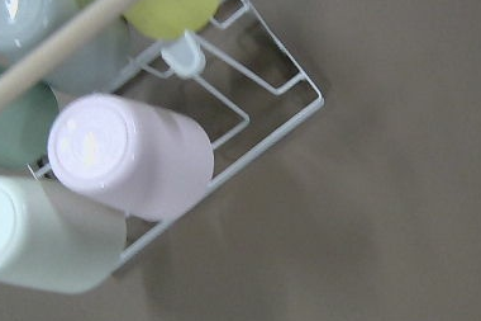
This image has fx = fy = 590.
Please report the distance between the lens and the cup at (137, 156).
A: 91.1 cm
B: 64.2 cm
C: 31.9 cm
D: 45.3 cm

C

Hey, how wide's the cup at (137, 156)?
A: 6.2 cm
B: 3.2 cm
C: 0.8 cm
D: 1.6 cm

A

